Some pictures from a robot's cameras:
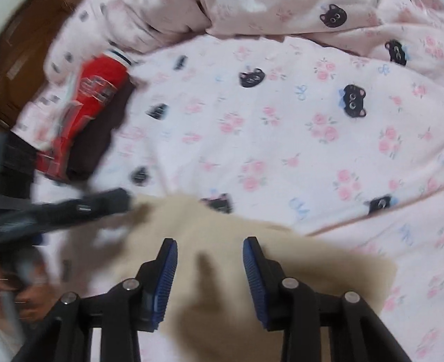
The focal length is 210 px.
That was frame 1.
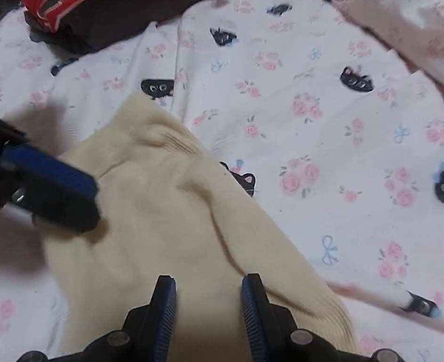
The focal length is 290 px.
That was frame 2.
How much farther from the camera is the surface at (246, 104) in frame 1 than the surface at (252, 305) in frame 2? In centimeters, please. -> 12.7 cm
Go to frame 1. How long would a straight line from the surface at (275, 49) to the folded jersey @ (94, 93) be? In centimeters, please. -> 26.1 cm
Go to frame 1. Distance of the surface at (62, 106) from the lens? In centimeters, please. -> 27.9 cm
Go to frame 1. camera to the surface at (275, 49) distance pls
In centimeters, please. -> 22.6 cm
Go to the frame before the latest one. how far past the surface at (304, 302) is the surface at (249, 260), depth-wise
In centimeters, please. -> 4.0 cm
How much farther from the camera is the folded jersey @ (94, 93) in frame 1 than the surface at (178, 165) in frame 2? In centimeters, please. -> 10.0 cm
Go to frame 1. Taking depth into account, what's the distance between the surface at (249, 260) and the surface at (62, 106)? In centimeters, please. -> 37.8 cm
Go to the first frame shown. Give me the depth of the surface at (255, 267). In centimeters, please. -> 9.2 cm
